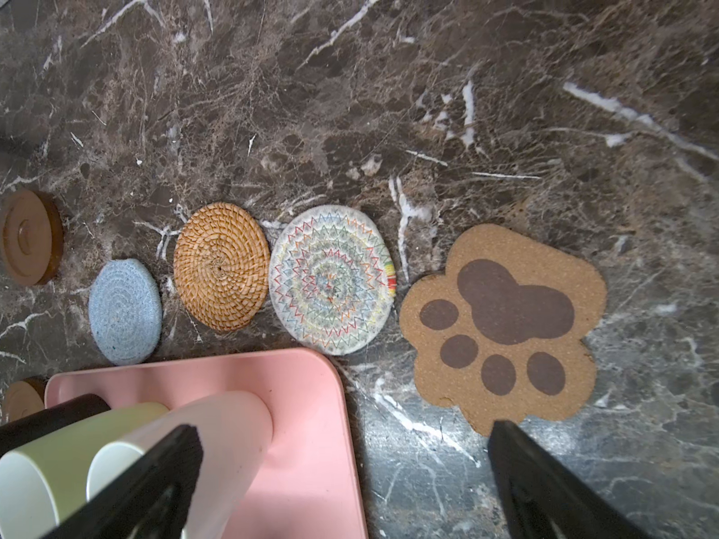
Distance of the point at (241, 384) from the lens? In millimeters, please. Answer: 265 mm
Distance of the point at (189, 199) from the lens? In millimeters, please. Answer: 276 mm
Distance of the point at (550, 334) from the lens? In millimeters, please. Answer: 191 mm
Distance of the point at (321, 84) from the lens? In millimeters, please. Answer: 232 mm
